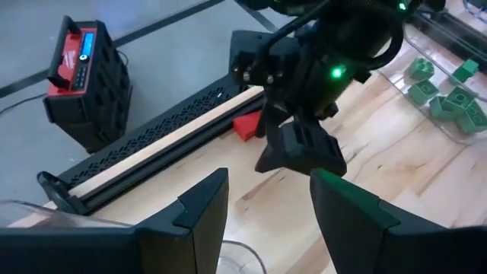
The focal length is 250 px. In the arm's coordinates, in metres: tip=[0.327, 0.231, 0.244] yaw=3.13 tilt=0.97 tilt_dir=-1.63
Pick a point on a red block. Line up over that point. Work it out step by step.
Red block: at (247, 126)
Spot straight below the gripper: (242, 264)
Offset right in the picture ~ 0.004 m
Offset up in the picture ~ 0.177 m
Picture right, in the arm's axes = (cos(yaw), sin(yaw)) = (cos(3.13), sin(3.13)) = (-1.000, 0.012)
Picture up, in the arm's axes = (-sin(yaw), cos(yaw)) = (-0.012, -1.000)
Move = offset right * picture right + offset up * picture up = 0.004 * (-1.000, 0.012) + 0.177 * (-0.012, -1.000) = (-0.006, -0.177) m
New position = tip + move = (0.327, 0.231) + (-0.006, -0.177) = (0.321, 0.054) m
Length of the move = sqrt((-0.006)**2 + (-0.177)**2) = 0.177 m
Already lined up (within 0.02 m)? 0.177 >= 0.02, so no
